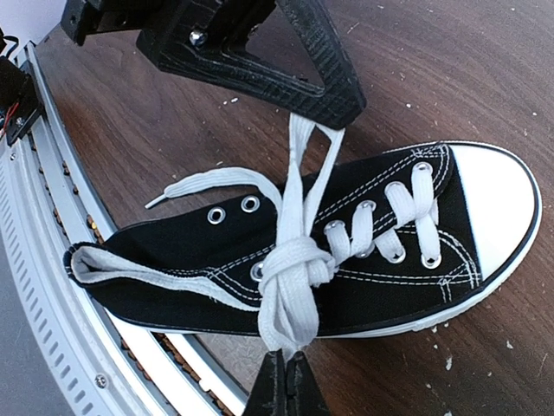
> Give me the depth of the shoe at column 381, row 295.
A: 185 mm
B: 122 mm
C: 80 mm
B
> If you measured straight from the shoe at column 381, row 295 to the surface at column 164, row 341 with a ruler, what would you get?
A: 200 mm
B: 302 mm
C: 454 mm
D: 133 mm
D
> Depth to the surface at column 473, row 17, please.
A: 18 mm
B: 89 mm
C: 40 mm
D: 195 mm
D
